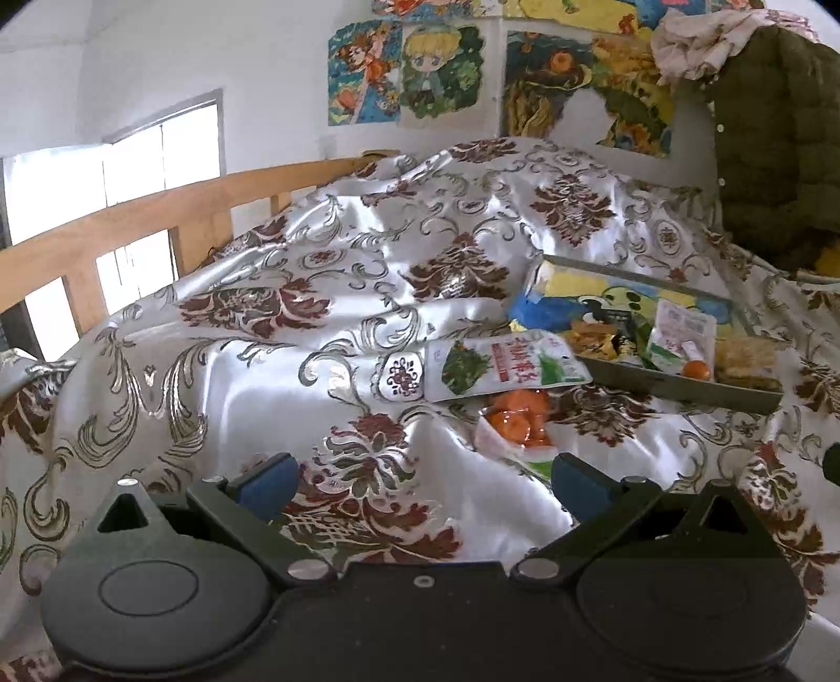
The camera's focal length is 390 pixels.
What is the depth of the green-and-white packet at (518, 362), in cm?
41.0
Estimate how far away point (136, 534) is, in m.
0.06
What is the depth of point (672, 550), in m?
0.06
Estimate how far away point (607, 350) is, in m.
0.44
